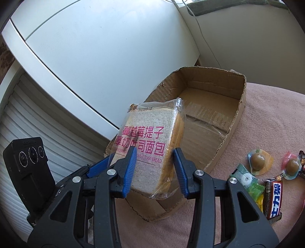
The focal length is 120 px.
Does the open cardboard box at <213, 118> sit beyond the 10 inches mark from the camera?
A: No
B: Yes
A
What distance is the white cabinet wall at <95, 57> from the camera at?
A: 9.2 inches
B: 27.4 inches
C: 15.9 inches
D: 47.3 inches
A
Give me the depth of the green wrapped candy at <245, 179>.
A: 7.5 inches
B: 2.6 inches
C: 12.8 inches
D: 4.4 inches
D
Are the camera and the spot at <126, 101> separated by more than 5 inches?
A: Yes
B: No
A
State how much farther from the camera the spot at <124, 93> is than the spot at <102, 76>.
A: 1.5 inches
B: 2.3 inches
B
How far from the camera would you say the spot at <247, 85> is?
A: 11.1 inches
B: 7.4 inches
B
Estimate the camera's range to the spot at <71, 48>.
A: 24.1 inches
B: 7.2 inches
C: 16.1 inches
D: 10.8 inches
B
